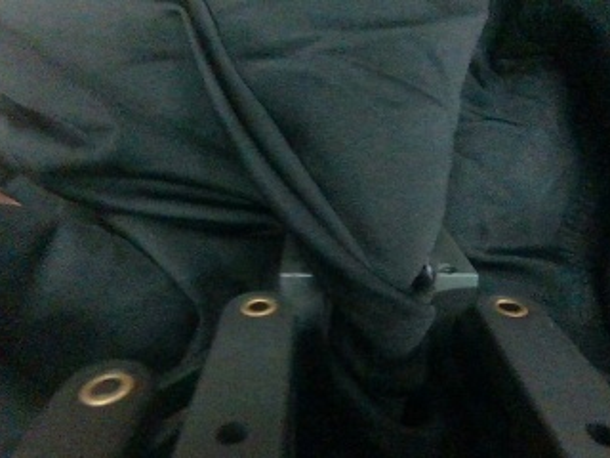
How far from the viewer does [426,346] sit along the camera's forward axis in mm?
80

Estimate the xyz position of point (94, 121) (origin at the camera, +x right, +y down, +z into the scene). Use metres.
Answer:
(-0.055, -0.028, 0.111)

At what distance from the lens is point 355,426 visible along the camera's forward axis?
0.082m

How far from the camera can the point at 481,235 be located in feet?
0.353

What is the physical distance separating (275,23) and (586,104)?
0.270 feet

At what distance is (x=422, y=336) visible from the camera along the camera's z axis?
0.257ft

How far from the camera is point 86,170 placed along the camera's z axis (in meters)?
0.111

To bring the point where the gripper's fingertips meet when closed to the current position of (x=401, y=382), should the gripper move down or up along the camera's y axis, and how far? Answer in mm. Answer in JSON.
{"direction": "down", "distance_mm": 23}

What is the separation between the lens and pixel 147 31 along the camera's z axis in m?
0.101

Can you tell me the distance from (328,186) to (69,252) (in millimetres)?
73

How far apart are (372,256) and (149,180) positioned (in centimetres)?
6.3

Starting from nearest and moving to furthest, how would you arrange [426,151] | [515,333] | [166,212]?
[515,333] < [426,151] < [166,212]

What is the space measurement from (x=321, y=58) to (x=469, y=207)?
55mm

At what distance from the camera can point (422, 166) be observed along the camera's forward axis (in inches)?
3.37

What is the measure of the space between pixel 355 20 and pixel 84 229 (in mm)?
88

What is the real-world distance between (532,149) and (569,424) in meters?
0.083

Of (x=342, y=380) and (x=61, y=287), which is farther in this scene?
(x=61, y=287)

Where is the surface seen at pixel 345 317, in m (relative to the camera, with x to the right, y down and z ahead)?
(0.008, 0.018, 0.084)

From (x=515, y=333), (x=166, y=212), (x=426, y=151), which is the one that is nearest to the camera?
(x=515, y=333)

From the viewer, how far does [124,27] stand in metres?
0.102

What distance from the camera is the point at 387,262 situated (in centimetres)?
8.4

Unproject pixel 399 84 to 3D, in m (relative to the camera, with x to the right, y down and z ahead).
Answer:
(0.020, -0.030, 0.087)

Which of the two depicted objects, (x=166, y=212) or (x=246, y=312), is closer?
(x=246, y=312)

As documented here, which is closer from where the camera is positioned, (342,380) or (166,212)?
(342,380)

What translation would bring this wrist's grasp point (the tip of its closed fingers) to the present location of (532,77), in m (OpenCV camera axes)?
(0.051, -0.051, 0.003)

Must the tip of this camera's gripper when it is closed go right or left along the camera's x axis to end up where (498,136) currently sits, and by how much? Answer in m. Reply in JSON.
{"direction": "right", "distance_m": 0.040}

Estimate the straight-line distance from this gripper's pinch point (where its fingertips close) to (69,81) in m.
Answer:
0.091
